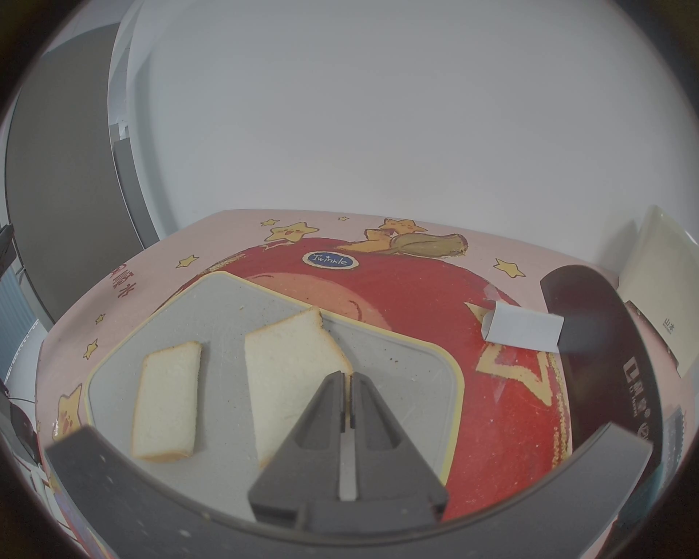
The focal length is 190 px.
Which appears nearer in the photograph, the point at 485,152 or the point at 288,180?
the point at 485,152

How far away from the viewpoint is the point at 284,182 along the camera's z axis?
38.2cm

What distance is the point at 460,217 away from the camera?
1.028ft

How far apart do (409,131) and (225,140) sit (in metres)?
0.449

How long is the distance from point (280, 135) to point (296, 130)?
41mm

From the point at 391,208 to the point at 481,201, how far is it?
17.1 cm

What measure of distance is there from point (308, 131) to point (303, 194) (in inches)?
5.26

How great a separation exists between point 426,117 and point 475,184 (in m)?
0.149

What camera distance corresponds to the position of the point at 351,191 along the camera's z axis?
0.353m

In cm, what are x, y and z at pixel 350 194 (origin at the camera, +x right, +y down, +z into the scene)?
(0.5, -16.9, 35.6)

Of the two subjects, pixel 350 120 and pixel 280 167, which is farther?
pixel 280 167

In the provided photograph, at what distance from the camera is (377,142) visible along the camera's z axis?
29.9 cm

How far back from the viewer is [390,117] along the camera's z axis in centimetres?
27.1

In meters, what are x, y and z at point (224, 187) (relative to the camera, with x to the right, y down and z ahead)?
(-0.338, -0.253, 0.430)

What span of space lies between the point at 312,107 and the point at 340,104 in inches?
2.31

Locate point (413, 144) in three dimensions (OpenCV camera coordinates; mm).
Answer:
(116, -241, 284)

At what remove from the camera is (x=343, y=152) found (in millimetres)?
323

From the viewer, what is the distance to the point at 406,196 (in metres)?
0.328

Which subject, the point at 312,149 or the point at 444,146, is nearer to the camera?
the point at 444,146

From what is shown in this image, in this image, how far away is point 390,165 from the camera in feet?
1.022

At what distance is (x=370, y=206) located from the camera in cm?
35.6
